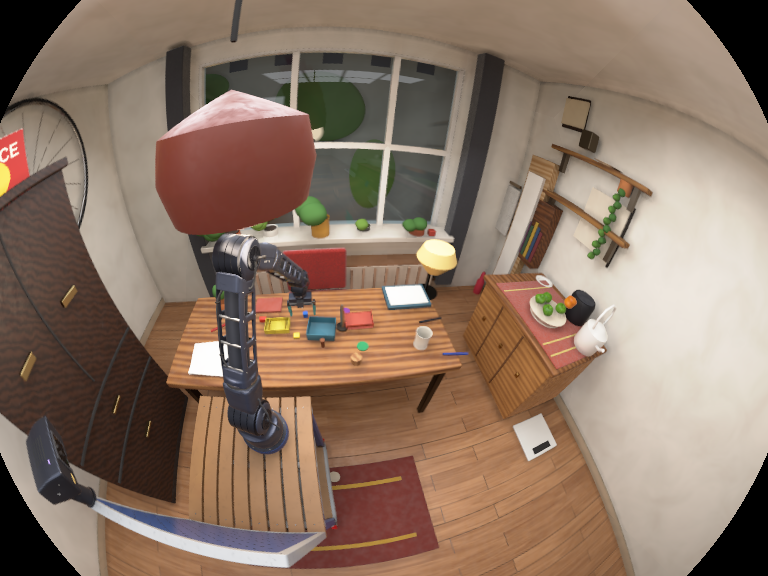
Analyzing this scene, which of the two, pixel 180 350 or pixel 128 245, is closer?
pixel 180 350

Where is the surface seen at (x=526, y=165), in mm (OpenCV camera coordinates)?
(1499, -1288, 2139)

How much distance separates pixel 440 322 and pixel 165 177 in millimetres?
1533

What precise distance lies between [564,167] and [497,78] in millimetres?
947

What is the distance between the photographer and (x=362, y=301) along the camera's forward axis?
5.418 ft

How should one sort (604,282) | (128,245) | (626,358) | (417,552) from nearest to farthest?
(417,552) < (626,358) < (604,282) < (128,245)

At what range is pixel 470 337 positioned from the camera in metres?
2.25

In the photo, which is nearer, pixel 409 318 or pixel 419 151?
pixel 409 318

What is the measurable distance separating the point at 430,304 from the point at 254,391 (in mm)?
1240

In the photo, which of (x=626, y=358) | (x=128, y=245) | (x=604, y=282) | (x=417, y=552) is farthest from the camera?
(x=128, y=245)

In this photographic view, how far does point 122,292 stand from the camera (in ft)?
5.03

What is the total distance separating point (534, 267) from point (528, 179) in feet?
2.81

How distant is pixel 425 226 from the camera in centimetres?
212.3

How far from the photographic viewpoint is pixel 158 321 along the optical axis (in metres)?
2.10

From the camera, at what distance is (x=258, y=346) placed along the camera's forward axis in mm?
1271

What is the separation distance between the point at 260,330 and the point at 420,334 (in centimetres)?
94.5

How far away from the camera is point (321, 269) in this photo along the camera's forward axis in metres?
2.01

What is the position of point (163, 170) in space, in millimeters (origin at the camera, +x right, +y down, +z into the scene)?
(-404, -216, 300)

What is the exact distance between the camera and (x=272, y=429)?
0.75m

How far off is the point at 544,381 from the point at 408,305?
3.440ft

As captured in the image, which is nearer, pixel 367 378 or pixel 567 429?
pixel 367 378

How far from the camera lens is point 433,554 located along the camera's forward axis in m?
0.94

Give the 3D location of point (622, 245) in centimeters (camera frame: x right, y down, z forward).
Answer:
(163.1, -29.1, 115.5)
